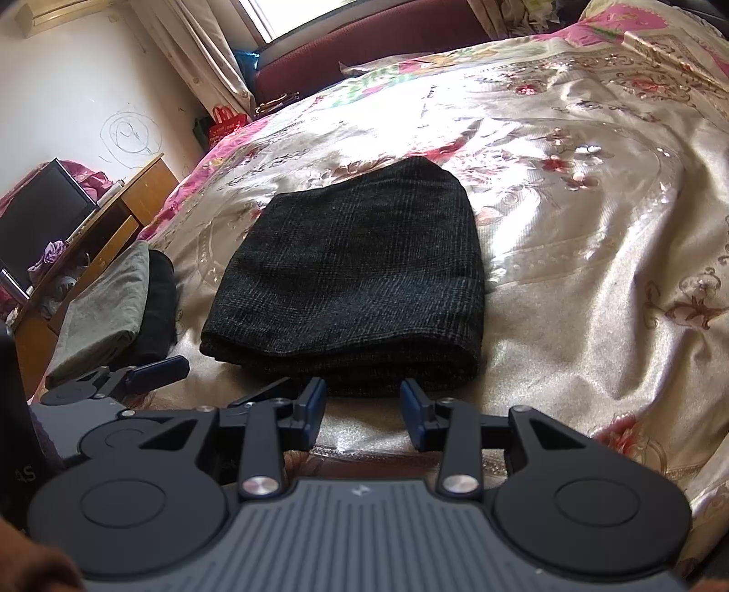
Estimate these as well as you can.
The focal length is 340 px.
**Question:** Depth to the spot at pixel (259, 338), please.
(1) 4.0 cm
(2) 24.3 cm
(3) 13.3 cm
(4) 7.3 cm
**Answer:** (2) 24.3 cm

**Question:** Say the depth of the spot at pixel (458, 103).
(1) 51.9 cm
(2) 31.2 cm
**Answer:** (1) 51.9 cm

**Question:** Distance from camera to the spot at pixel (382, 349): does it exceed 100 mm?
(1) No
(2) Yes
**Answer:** (2) Yes

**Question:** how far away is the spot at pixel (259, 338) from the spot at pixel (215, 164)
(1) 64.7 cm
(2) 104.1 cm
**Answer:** (2) 104.1 cm

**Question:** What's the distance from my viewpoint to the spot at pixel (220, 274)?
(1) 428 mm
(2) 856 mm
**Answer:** (1) 428 mm

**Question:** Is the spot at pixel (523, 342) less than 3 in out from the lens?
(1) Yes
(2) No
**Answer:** (2) No

